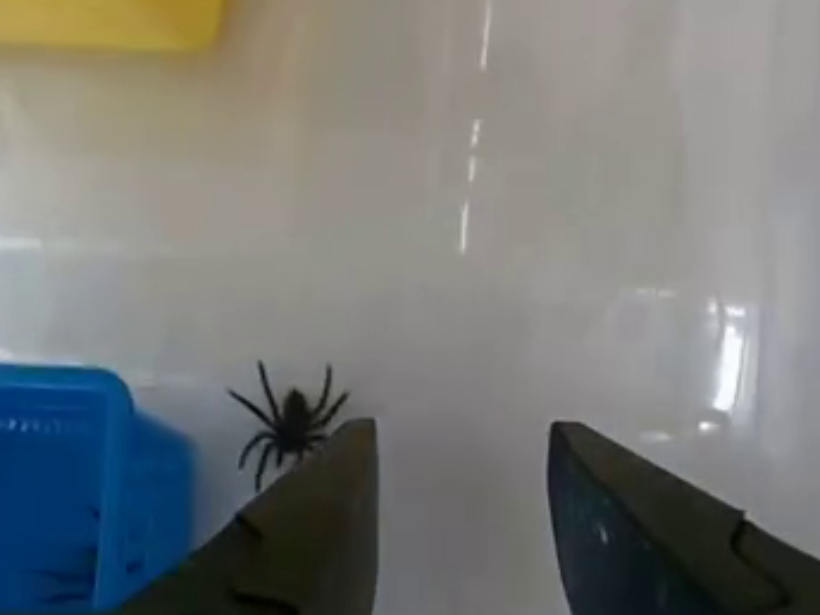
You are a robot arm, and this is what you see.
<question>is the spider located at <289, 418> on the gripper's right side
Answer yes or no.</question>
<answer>no</answer>
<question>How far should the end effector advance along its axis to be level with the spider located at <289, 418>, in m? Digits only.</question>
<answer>0.085</answer>
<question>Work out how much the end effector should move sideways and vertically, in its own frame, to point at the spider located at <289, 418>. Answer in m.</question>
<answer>left by 0.038, down by 0.038</answer>
